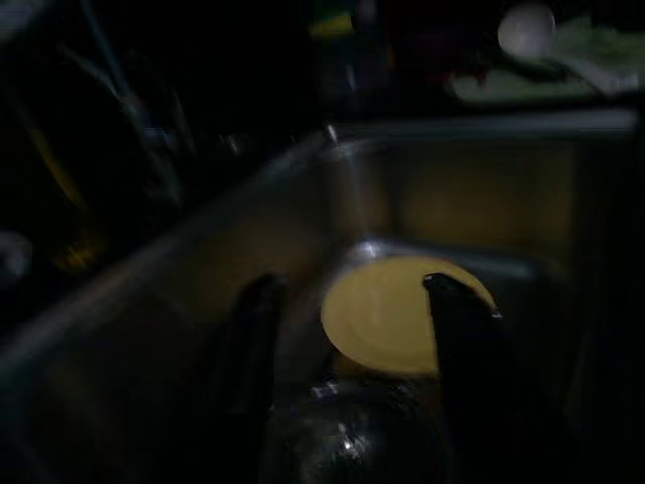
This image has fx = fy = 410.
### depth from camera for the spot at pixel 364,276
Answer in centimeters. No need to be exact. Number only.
57

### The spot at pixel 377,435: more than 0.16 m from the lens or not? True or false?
true

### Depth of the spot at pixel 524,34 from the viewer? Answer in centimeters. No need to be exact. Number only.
58

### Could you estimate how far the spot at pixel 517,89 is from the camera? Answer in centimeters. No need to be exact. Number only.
49

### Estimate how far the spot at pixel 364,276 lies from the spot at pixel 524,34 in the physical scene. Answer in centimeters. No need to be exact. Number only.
41

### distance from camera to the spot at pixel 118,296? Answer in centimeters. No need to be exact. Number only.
35

